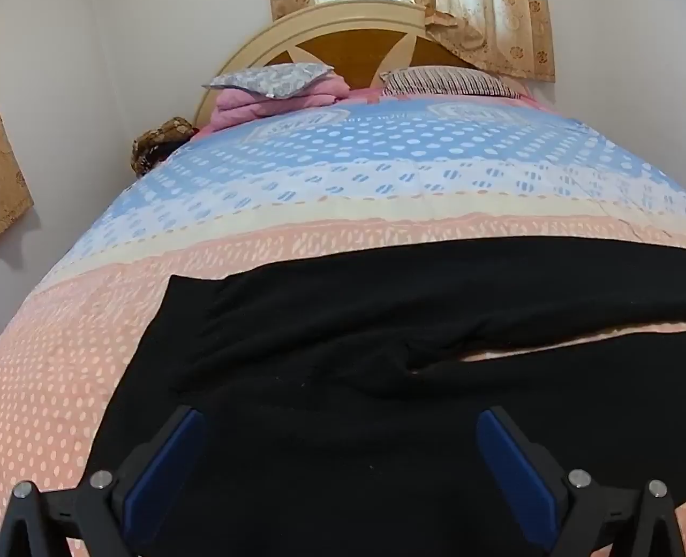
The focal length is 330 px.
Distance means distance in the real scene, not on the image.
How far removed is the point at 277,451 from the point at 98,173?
1.942m

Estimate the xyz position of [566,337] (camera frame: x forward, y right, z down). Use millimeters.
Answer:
(185, 153, 36)

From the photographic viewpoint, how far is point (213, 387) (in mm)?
205

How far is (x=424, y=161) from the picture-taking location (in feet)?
1.817

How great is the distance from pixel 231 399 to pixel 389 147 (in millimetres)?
592

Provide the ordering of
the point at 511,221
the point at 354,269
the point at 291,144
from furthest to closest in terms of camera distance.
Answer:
the point at 291,144 → the point at 511,221 → the point at 354,269

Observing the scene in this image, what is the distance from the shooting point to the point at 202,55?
1443mm

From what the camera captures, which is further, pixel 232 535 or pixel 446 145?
pixel 446 145

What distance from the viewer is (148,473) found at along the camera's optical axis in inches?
2.47

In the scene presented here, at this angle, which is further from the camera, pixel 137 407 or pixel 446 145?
pixel 446 145

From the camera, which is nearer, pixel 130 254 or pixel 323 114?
pixel 130 254

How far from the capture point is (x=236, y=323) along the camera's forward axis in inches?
10.02

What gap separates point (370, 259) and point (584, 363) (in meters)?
0.198

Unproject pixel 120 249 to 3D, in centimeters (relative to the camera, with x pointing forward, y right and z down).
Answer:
(48.5, -39.0, -6.3)

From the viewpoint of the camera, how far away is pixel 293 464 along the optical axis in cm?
15.6

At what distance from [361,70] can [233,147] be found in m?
1.041

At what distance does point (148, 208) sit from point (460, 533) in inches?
29.17

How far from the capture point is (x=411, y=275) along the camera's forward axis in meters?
0.269

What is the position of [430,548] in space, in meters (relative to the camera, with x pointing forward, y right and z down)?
(0.108, 0.041, 0.121)

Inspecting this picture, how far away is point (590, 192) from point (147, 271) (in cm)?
70.2

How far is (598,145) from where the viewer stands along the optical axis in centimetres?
65.2

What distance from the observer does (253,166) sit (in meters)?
0.673

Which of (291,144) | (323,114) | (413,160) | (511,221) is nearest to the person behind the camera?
(511,221)
